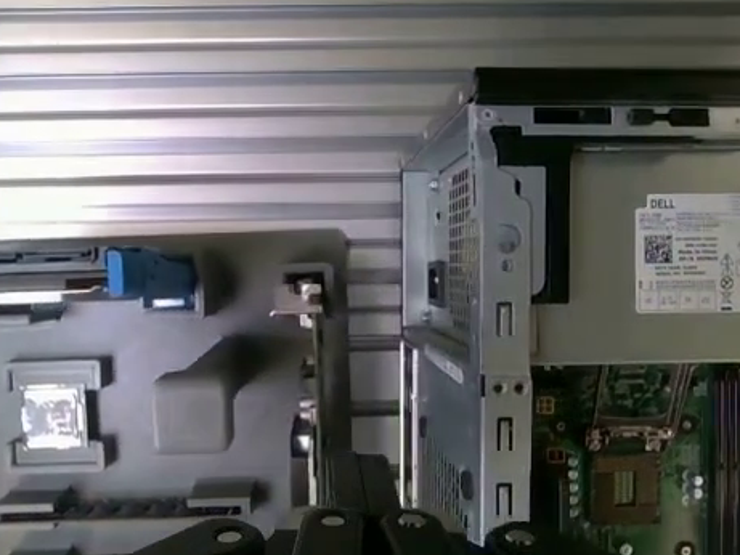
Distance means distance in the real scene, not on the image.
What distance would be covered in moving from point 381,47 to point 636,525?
32.1cm

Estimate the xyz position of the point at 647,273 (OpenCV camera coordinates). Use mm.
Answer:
(98, -1, 234)

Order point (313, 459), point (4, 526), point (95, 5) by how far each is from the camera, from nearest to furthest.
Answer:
point (313, 459)
point (4, 526)
point (95, 5)

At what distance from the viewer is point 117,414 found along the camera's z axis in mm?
358

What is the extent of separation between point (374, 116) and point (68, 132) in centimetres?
18.2

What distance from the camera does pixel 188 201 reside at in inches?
14.51

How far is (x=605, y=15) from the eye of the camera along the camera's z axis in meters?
0.390

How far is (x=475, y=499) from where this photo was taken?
220 millimetres

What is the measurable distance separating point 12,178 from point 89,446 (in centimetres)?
16.5

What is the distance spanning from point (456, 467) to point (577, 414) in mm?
159

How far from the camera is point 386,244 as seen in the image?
0.381m

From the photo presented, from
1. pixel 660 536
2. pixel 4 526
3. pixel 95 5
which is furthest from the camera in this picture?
pixel 660 536

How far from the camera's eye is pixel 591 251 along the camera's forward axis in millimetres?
232

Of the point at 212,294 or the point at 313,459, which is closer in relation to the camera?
the point at 313,459

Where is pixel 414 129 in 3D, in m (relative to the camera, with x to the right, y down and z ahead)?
(0.026, -0.088, 0.381)

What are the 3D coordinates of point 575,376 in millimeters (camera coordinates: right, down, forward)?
(118, 57, 377)

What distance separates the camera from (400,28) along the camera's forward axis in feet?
1.244

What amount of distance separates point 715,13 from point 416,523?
0.398 m

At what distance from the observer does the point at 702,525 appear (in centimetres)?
38.9

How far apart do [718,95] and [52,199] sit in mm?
336

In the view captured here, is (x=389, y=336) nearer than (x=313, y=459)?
No

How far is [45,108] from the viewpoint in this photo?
0.360m
